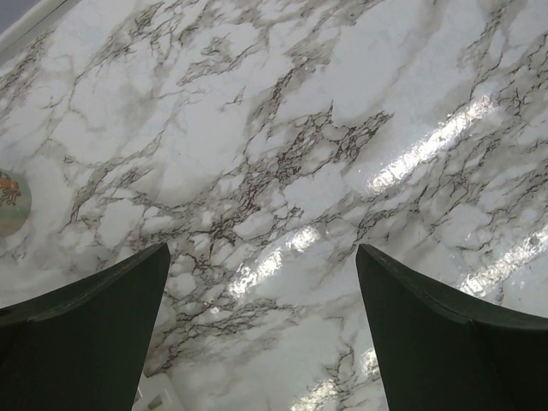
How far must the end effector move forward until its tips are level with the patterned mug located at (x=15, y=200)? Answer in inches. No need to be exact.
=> Roughly 6 in ahead of the tips.
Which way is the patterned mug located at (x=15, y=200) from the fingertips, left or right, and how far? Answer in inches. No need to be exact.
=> Best guess: 11 in to the left.
